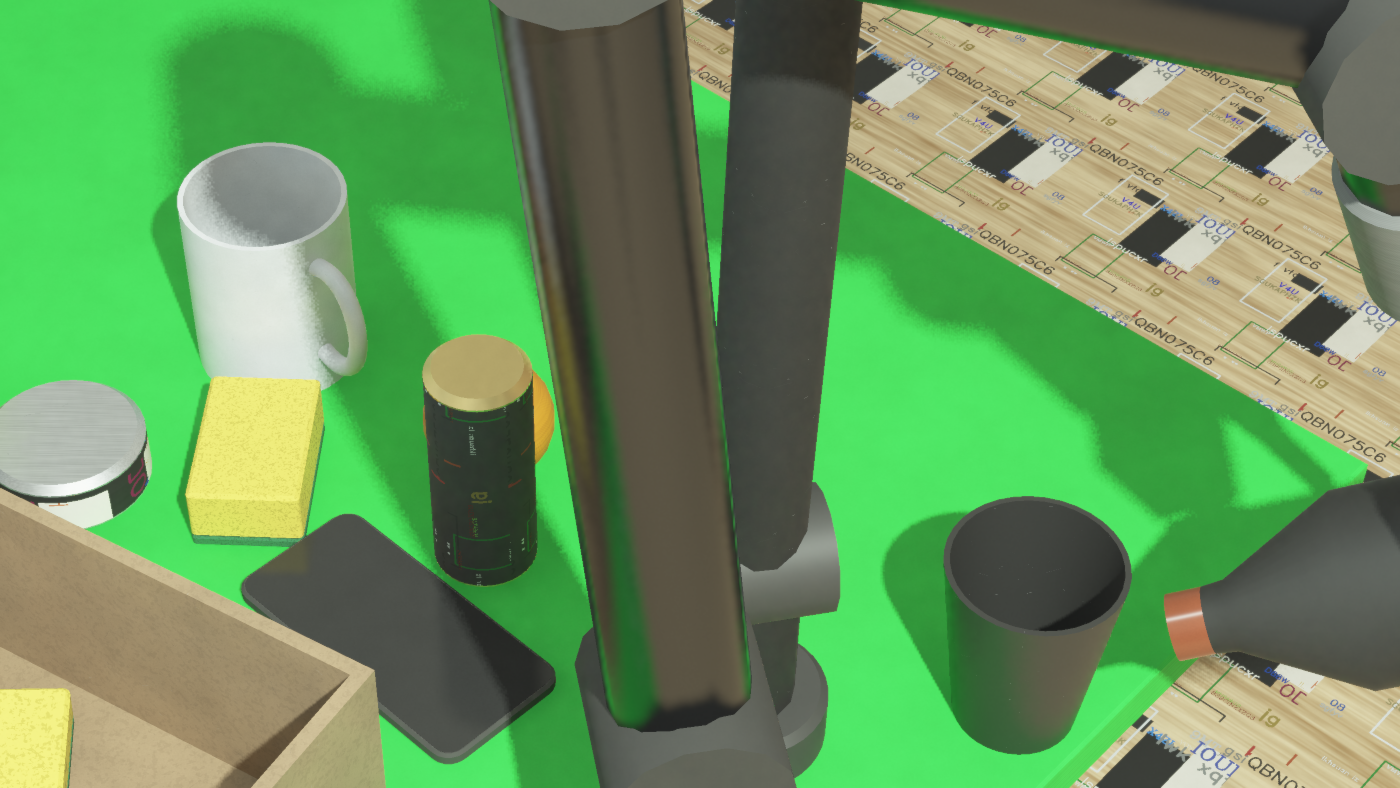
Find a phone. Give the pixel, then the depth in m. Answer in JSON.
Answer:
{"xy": [403, 635], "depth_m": 1.302}

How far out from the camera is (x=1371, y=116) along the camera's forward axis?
2.743ft

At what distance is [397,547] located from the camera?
134.4 cm

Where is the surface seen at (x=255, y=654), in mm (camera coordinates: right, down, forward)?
(-199, 116, 1171)

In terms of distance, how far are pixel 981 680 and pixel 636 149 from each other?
0.489 meters

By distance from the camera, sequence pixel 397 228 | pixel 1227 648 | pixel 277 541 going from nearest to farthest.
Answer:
pixel 1227 648, pixel 277 541, pixel 397 228

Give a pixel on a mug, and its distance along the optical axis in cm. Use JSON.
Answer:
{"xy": [277, 286], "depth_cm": 137.2}

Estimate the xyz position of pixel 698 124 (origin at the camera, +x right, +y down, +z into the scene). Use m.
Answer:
(-0.001, -0.166, 1.611)

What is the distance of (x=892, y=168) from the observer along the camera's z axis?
2786 millimetres

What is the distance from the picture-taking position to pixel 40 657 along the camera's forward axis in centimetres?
128.1

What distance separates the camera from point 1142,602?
134.0 cm

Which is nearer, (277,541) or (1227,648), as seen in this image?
(1227,648)

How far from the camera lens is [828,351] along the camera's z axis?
1.468m

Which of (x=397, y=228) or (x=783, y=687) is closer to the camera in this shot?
(x=783, y=687)

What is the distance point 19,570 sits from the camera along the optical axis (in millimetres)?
1237

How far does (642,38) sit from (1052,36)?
131 millimetres

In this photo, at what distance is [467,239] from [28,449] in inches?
11.84

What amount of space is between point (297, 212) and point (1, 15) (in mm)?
350

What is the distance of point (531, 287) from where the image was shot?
1501 millimetres
